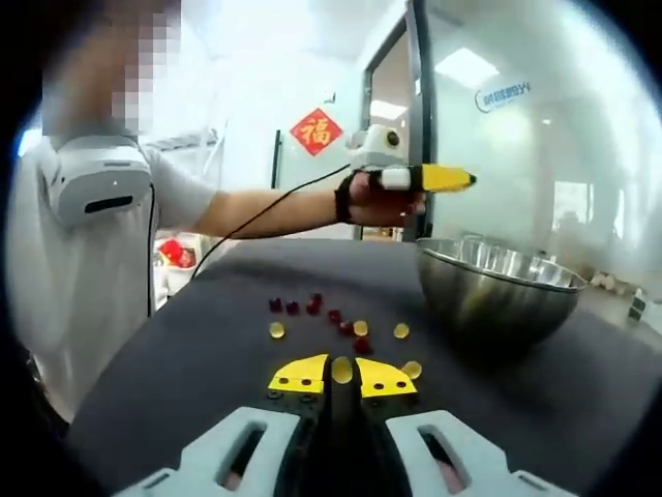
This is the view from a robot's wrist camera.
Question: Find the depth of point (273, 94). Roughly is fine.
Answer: 1.6 m

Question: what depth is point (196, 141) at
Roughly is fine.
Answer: 1.6 m

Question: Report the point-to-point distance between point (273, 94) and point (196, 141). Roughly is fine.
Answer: 0.9 m

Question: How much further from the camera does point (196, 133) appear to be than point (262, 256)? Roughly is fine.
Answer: 1.0 m

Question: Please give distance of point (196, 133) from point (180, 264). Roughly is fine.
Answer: 1.2 m

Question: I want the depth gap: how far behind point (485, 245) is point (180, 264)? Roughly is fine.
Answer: 1.2 m

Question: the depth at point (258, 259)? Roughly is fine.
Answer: 0.4 m

